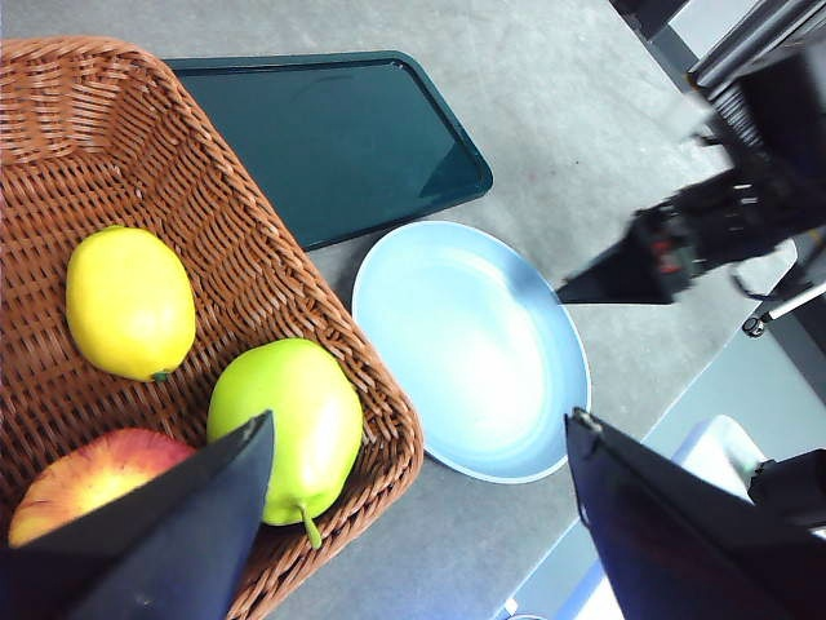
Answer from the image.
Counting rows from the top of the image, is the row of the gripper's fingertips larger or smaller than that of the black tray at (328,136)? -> The row number is larger for the gripper's fingertips.
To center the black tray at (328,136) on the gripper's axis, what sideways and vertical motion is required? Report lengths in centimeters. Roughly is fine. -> You'd move 7 centimeters left and 4 centimeters up.
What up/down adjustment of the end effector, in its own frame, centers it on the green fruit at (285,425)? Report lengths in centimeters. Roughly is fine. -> It's 6 centimeters down in the gripper's frame.
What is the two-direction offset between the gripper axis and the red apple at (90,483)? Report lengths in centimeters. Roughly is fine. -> Move the gripper 12 centimeters left and 6 centimeters down.
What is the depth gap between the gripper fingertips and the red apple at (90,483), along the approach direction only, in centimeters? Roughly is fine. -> 6 centimeters from the fingertips.
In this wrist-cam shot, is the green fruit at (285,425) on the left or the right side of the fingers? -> Left.
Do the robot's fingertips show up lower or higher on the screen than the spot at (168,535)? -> The robot's fingertips are higher in the frame.
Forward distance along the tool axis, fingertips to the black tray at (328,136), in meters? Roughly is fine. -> Looks like 0.37 meters.
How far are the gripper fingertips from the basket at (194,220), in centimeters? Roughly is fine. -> approx 25 centimeters
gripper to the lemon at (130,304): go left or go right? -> I'm going with left.
